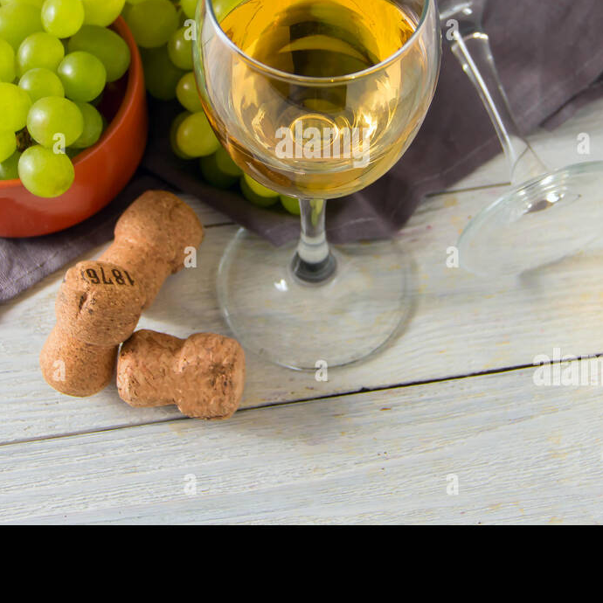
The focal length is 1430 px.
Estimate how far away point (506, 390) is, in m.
0.528
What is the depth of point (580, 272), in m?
0.552
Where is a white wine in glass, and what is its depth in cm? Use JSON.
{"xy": [317, 115], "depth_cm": 42.6}
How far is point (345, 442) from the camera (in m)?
0.516
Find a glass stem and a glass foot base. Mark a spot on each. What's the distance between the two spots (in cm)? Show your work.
Glass stem: pixel (494, 99), depth ≈ 56.3 cm
Glass foot base: pixel (314, 307), depth ≈ 54.6 cm
Difference across the image ≈ 10.7 cm
Depth difference = 56.3 − 54.6 = 1.7 cm
Distance = √(difference across the image² + depth difference²) = √(10.7² + 1.7²) = 10.8 cm
